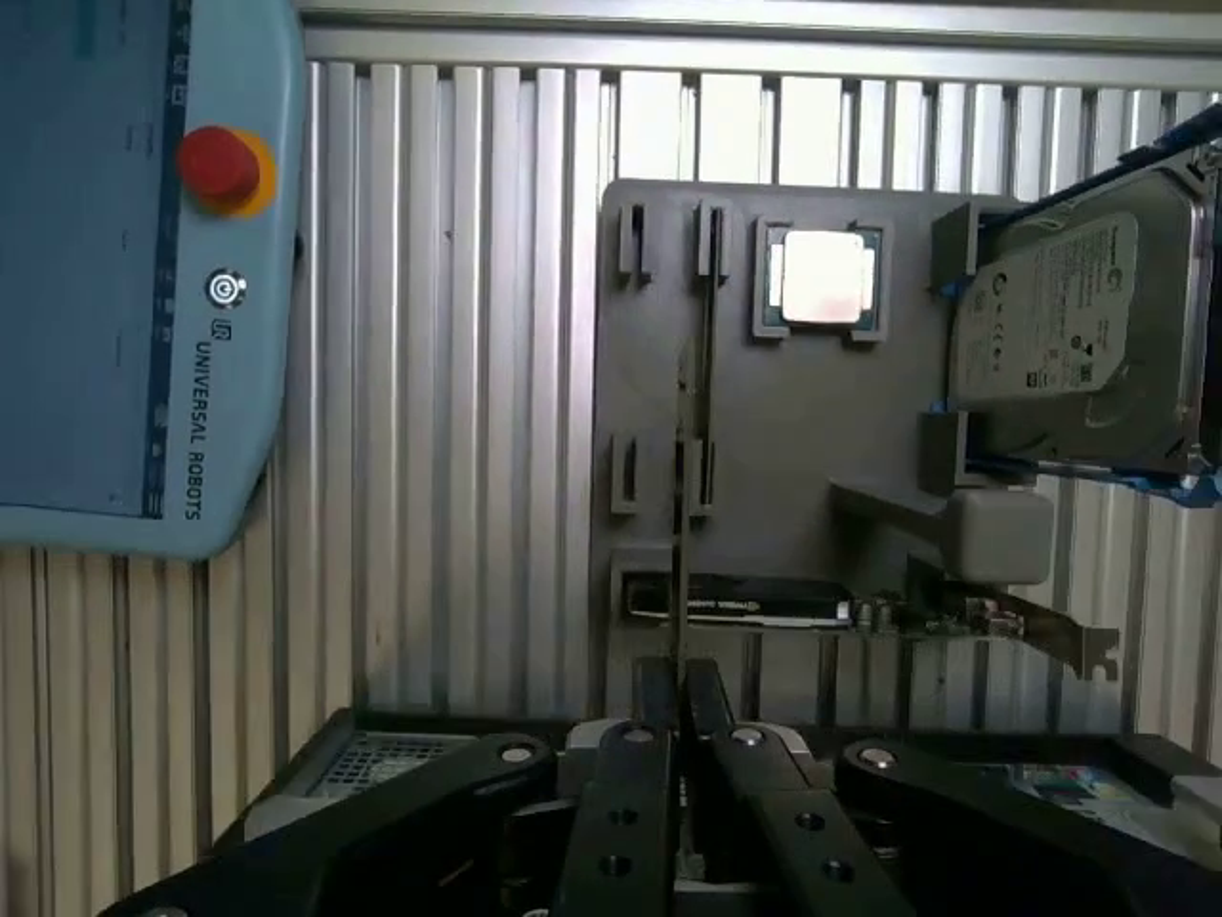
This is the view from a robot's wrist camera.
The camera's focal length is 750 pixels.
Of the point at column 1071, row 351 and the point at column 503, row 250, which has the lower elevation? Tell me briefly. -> It's the point at column 503, row 250.
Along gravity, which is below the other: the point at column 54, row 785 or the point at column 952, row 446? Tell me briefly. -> The point at column 54, row 785 is lower.
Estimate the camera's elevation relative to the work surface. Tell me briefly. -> The camera is at 37.5 centimetres.
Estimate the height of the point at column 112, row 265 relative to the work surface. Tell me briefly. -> It's 3.5 centimetres up.
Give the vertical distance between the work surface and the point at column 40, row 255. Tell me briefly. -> Its height is 3.3 centimetres.
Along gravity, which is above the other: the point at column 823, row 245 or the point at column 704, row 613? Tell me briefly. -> It's the point at column 704, row 613.
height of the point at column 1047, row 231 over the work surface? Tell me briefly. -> It's 8.5 centimetres up.
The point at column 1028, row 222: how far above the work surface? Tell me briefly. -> It's 7.0 centimetres up.
